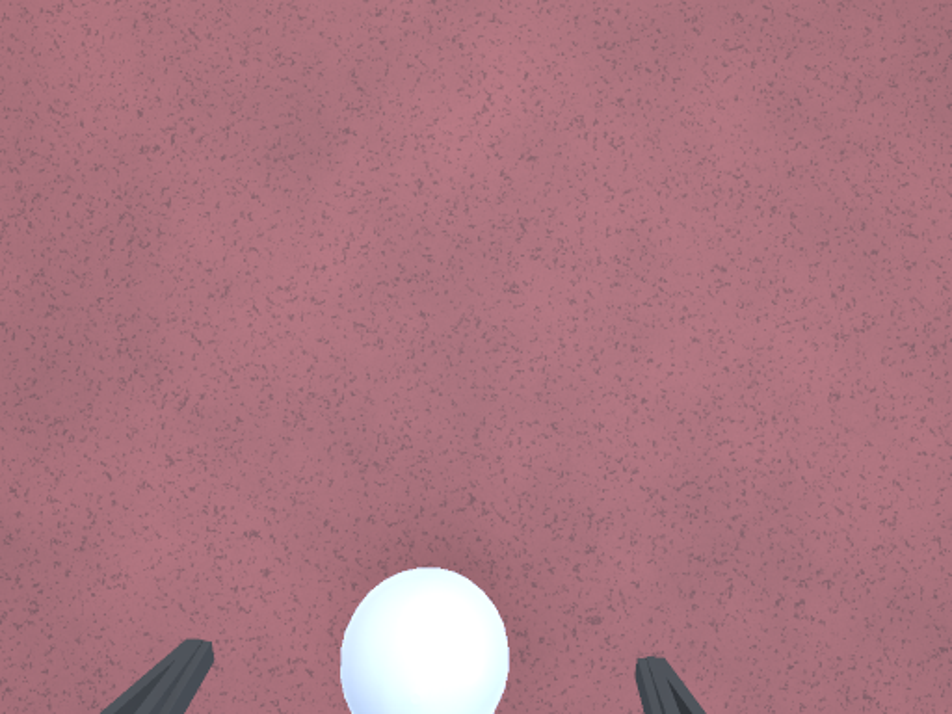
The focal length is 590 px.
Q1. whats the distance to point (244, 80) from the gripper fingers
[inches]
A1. 6 inches

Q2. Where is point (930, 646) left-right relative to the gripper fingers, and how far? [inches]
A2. 5 inches right

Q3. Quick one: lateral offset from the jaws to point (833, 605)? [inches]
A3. 4 inches right

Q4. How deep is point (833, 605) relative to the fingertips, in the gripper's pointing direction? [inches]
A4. 2 inches

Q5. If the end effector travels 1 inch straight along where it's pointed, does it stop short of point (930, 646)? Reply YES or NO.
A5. YES

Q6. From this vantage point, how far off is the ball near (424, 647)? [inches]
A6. 5 inches

